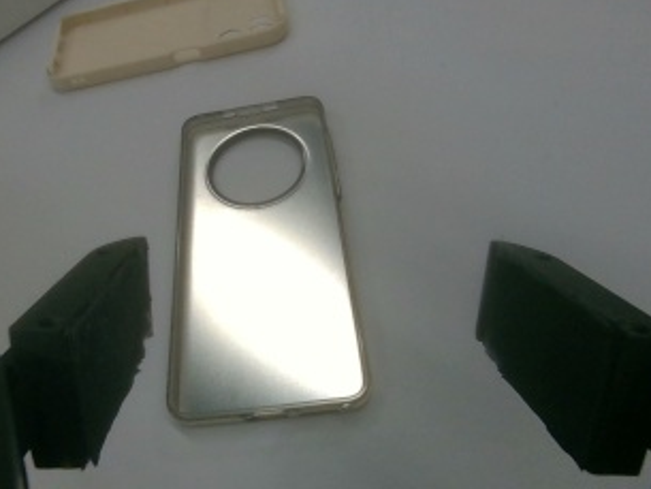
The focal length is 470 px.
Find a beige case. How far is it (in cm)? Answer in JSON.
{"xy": [212, 20], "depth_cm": 32.4}
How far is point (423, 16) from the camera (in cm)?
28.7
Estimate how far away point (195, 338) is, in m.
0.198
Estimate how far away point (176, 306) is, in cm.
20.9
